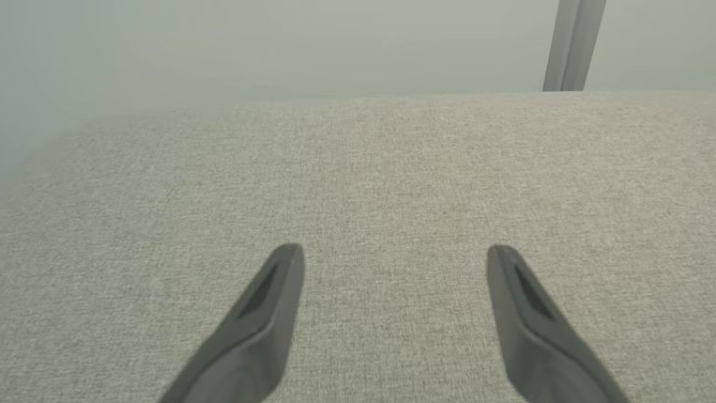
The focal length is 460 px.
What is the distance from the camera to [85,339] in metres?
0.215

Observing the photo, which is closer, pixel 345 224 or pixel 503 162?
pixel 345 224

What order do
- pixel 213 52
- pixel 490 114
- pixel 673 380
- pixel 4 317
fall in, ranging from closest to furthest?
pixel 673 380 → pixel 4 317 → pixel 490 114 → pixel 213 52

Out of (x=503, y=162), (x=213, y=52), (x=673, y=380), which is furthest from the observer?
(x=213, y=52)

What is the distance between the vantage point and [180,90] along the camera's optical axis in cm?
74.9

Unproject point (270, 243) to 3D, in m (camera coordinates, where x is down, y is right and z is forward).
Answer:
(0.023, -0.048, 0.259)

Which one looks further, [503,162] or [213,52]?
[213,52]

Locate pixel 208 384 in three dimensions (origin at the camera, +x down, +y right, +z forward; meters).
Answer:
(0.028, -0.022, 0.068)

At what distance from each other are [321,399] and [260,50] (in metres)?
0.629

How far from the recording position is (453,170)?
31.0 cm

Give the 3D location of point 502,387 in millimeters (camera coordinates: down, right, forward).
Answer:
(76, 60, 179)

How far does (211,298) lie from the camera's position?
0.755 ft

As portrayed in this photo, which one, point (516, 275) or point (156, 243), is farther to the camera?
point (156, 243)

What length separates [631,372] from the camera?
0.589 ft

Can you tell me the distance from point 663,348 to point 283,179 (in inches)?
9.31

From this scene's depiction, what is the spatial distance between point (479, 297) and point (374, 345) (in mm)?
57

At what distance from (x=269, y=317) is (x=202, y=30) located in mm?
709

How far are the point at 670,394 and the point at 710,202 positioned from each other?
14.9cm

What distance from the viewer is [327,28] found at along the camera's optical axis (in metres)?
0.696

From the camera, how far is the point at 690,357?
182mm

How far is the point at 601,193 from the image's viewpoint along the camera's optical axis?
27.7 cm

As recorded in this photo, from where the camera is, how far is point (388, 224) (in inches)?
10.46

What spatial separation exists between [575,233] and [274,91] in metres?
0.594
